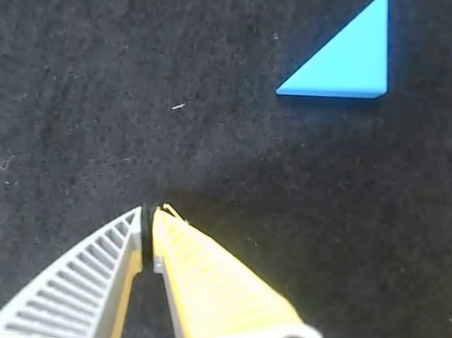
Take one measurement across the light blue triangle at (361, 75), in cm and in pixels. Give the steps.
True size ≈ 2.4 cm
Edge pixels: (329, 40), (380, 96)
Size in the image = √((380 − 329)² + (96 − 40)²) = 76 px
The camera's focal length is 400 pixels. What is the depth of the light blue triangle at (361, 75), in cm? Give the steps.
Distance from the camera = focal length × true size ÷ size in the image = 400 × 2.4 ÷ 76 = 12.6 cm
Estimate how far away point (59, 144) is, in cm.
13.5
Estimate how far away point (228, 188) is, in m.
0.14
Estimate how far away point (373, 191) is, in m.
0.14
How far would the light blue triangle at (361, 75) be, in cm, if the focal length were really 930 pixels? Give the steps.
Distance from the camera = focal length × true size ÷ size in the image = 930 × 2.4 ÷ 76 = 29.4 cm
